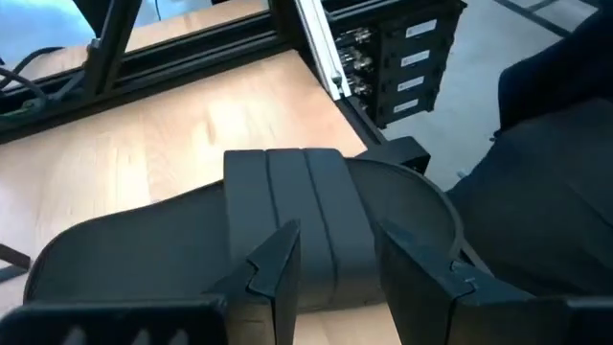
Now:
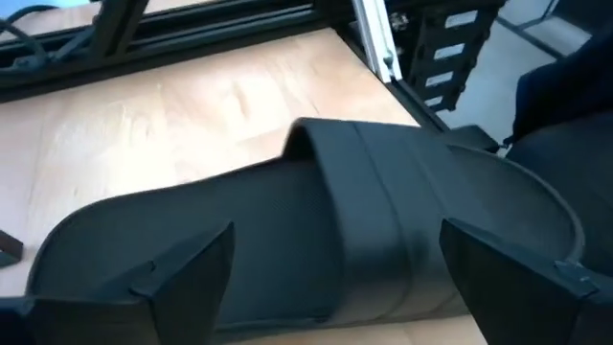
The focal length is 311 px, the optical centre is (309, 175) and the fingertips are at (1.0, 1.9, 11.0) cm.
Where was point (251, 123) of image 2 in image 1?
[215, 145]
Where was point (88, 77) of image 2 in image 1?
[83, 112]
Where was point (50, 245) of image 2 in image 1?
[43, 260]
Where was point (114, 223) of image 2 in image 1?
[95, 240]
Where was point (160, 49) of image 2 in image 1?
[141, 84]
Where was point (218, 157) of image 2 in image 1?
[185, 178]
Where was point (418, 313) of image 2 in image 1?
[316, 305]
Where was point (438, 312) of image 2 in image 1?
[333, 304]
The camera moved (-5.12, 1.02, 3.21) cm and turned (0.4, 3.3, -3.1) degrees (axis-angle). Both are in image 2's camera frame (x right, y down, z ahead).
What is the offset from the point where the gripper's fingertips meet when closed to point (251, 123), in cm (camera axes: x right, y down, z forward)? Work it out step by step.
Same point in image 1: (215, 145)
Lens distortion: small
Without the rotation = (215, 145) rotated by (-0.4, -3.3, 3.1) degrees = (197, 141)
Parallax in x = 197 - 251 = -54 px
Pixels from centre = 197 - 309 = -112 px
Depth = (focal length * move right - pixels from centre * move ahead) / parallax = (311 * (-5.12) - (-112) * 3.21) / (-54) = (-1592.32 - (-359.52)) / (-54) = -1232.8 / (-54) = 22.8 cm
Right of the camera = (x - centre x) * depth / focal length = (251 - 309) * 22.8 / 311 = -4.3 cm
Down from the camera = (y - centre y) * depth / focal length = (123 - 175) * 22.8 / 311 = -3.8 cm
Offset = (right, down, depth) - fingertips = (-4.3, -3.8, 22.8) - (1.0, 1.9, 11.0) = (-5.3, -5.7, 11.8) cm
Between the fingers? no
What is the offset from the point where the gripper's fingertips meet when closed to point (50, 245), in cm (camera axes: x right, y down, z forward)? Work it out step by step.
Same point in image 1: (43, 260)
Lens distortion: small
Without the rotation = (43, 260) rotated by (-0.4, -3.3, 3.1) degrees = (5, 251)
Parallax in x = 5 - 50 = -45 px
Pixels from centre = 5 - 309 = -304 px
Depth = (focal length * move right - pixels from centre * move ahead) / parallax = (311 * (-5.12) - (-304) * 3.21) / (-45) = (-1592.32 - (-975.84)) / (-45) = -616.48 / (-45) = 13.7 cm
Right of the camera ~ -11.6 cm
Down from the camera ~ 3.1 cm
Offset = (right, down, depth) - fingertips = (-11.6, 3.1, 13.7) - (1.0, 1.9, 11.0) = (-12.6, 1.2, 2.7) cm
Between the fingers? no
